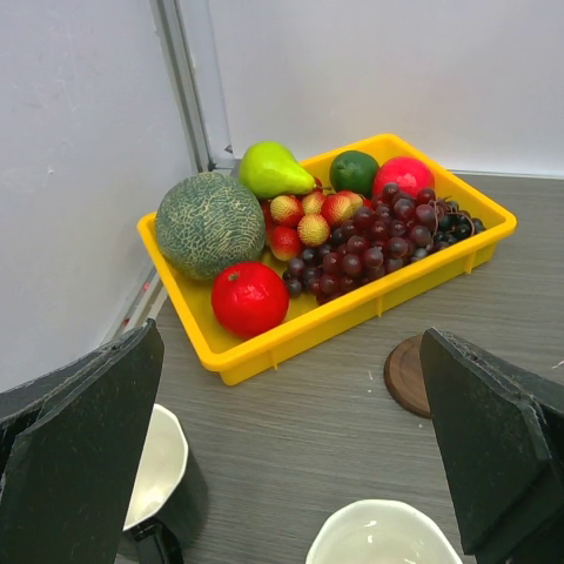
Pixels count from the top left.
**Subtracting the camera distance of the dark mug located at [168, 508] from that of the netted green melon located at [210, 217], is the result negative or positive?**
Positive.

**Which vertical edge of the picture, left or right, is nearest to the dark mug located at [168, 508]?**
Left.

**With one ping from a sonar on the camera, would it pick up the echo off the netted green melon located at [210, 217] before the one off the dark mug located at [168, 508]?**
No.

